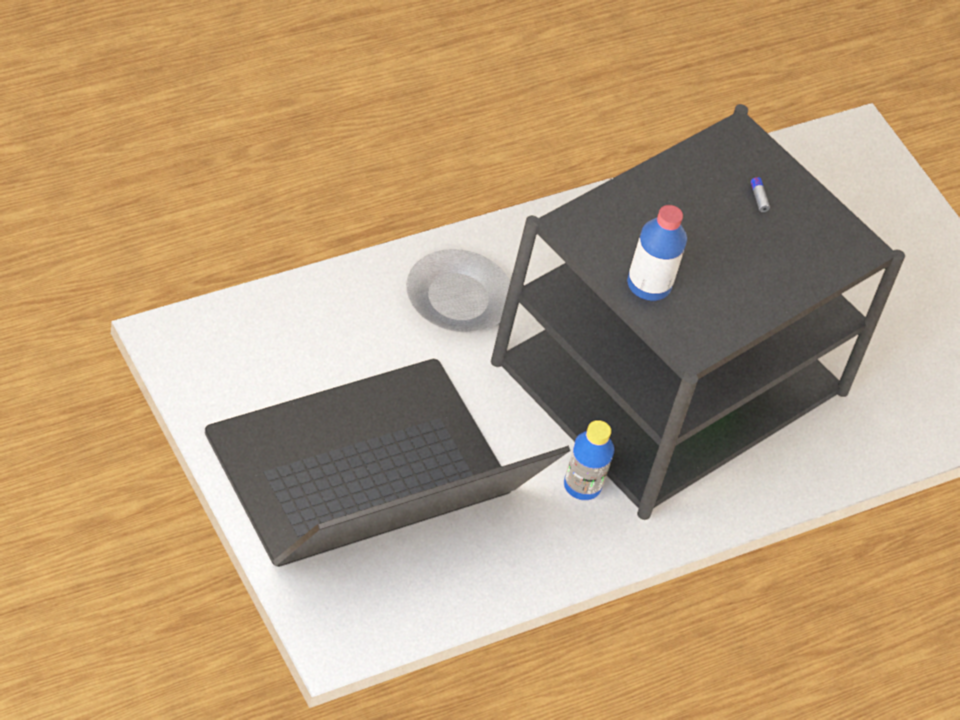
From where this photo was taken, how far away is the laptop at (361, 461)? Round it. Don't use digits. three hundred seventy-seven centimetres
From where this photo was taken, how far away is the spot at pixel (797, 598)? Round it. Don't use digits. four hundred eighty-nine centimetres
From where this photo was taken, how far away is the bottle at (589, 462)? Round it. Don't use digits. three hundred seventy-four centimetres
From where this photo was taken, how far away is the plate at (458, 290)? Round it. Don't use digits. four hundred centimetres
